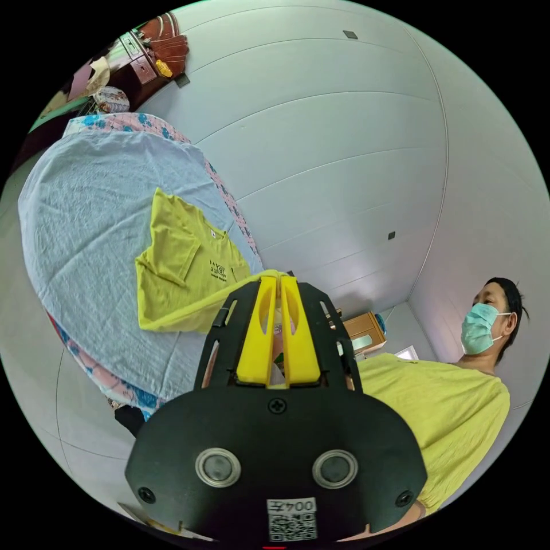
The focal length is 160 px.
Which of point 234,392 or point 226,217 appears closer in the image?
point 234,392

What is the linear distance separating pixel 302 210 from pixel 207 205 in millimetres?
1232

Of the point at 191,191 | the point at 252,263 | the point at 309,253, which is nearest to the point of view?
the point at 191,191

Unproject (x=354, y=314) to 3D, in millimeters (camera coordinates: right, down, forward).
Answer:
(2150, 959, 4137)

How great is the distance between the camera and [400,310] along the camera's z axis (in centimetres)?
406.9

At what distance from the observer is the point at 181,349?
42.7 centimetres

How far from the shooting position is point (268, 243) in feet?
7.065

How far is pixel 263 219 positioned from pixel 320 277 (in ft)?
4.885

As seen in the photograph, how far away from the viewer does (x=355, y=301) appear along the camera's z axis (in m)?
3.604

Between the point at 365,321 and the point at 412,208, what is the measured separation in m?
2.849

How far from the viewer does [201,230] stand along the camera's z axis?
0.789 m

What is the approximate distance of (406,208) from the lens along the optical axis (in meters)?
1.838

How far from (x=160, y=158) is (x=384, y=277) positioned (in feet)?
12.730

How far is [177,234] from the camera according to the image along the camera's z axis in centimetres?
58.1

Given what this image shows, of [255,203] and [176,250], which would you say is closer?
[176,250]

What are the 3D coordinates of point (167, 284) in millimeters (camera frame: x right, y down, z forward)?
(-363, 16, 465)

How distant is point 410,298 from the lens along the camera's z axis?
390.0cm

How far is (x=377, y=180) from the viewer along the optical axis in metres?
1.557

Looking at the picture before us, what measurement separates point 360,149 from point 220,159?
1.497 metres

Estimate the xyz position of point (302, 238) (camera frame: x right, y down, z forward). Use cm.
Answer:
(34.4, -56.7, 214.7)

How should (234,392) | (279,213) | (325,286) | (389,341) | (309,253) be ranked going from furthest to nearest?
1. (389,341)
2. (325,286)
3. (309,253)
4. (279,213)
5. (234,392)

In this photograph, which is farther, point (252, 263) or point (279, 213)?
point (279, 213)

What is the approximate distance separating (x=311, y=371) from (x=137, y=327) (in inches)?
17.99
